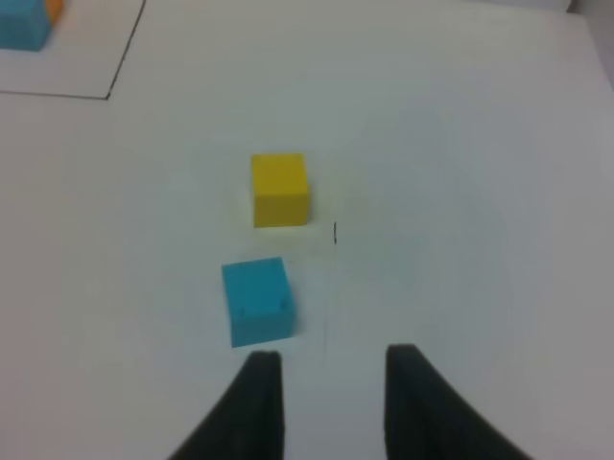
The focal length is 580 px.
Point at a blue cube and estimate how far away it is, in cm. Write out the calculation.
Pixel: (257, 299)
Edge pixels: (254, 261), (266, 342)
Apparent span = sqrt((266 - 254)**2 + (342 - 261)**2) = 82 px
Actual span ~ 5.3 cm
Depth = focal length * actual span / apparent span = 580 * 5.3 / 82 = 37.5 cm
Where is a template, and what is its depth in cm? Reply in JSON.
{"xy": [24, 29], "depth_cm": 53.8}
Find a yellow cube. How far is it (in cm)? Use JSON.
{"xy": [280, 190], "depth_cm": 42.0}
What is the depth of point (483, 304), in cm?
42.1
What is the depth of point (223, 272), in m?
0.376
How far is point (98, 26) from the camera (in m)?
0.582
